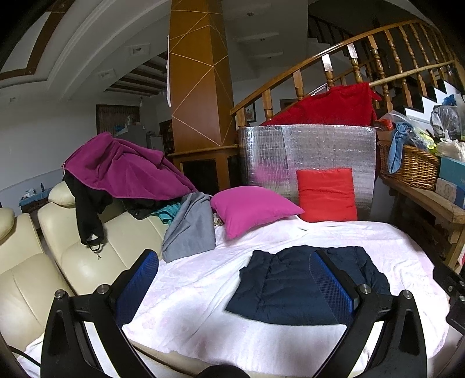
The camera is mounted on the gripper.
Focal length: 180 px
**Sorting detections by x ascending, would the red cushion @ (327, 194) come after or before an object sitting exactly at the image centre?**
after

**The purple fleece sits toward which compass direction, east or west, if this photo was taken with the camera level and looking south?**
east

